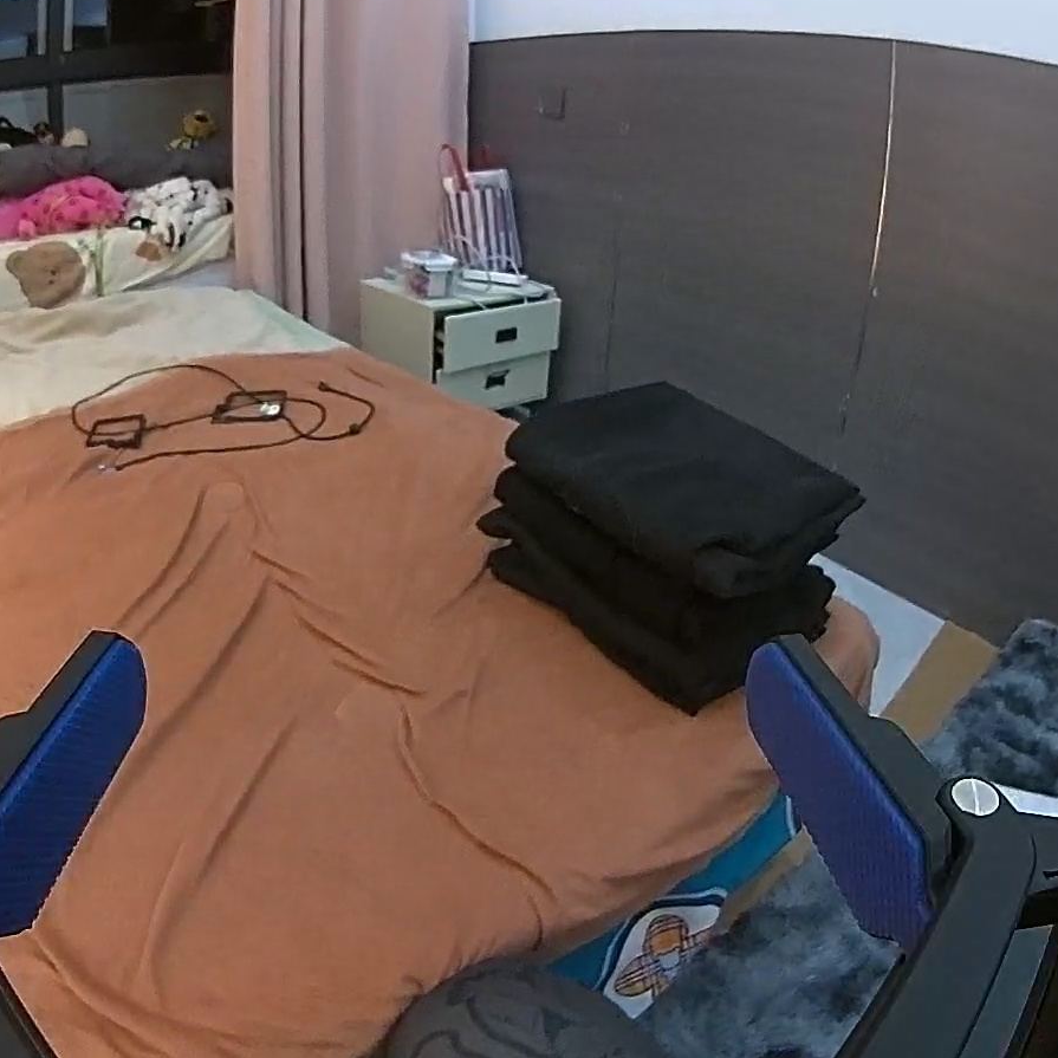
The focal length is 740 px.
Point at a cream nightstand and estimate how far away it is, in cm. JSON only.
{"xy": [488, 348], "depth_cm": 185.7}
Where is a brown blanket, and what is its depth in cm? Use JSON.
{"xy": [389, 774], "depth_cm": 47.9}
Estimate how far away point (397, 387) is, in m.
1.139
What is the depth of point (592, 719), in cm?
53.2
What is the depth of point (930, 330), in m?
1.188
